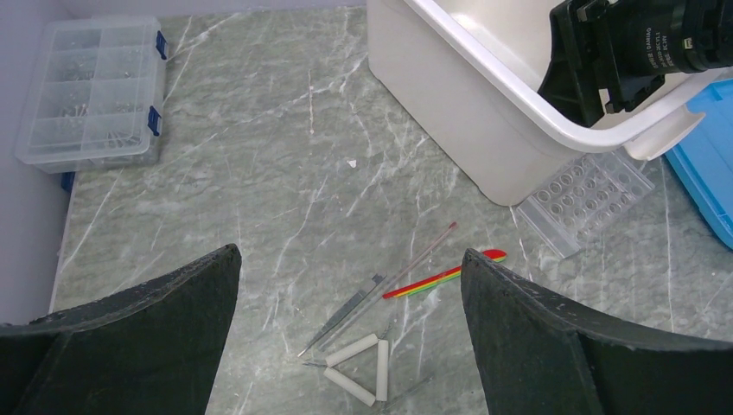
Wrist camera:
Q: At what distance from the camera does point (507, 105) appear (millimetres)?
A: 314mm
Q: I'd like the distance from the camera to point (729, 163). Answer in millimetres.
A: 459mm
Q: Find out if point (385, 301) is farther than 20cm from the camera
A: Yes
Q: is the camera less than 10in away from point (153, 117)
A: No
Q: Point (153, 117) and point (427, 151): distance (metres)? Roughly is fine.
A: 0.33m
